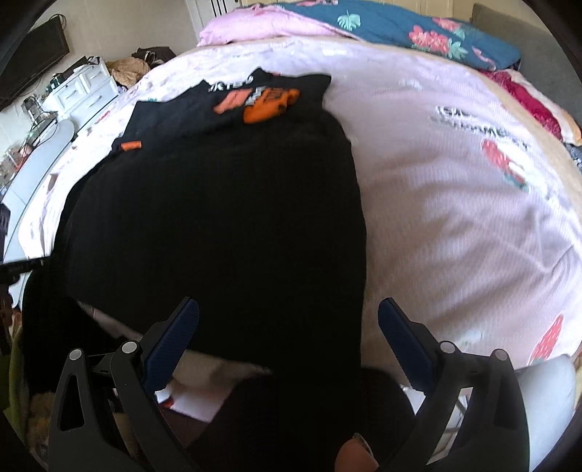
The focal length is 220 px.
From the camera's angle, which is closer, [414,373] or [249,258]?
[414,373]

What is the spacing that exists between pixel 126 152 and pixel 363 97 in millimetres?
385

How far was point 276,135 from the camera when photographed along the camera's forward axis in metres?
0.21

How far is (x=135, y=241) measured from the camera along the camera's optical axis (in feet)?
0.58

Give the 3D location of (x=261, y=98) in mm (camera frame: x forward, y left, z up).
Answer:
(270, 40, 199)

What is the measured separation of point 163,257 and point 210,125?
0.19 m

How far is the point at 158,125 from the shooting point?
29.3 cm

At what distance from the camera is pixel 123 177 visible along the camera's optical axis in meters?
0.23

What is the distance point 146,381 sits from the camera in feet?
0.17

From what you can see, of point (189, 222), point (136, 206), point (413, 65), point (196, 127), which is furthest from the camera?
point (413, 65)

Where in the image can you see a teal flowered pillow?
(429, 36)

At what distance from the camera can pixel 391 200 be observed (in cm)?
15.3

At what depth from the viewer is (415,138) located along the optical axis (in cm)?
21.1

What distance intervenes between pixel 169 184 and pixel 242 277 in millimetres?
136

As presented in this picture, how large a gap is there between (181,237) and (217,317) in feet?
0.24

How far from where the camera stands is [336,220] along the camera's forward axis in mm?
144

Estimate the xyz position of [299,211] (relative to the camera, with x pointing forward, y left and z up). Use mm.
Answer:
(154, -7, 19)

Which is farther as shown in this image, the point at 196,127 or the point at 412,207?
the point at 196,127
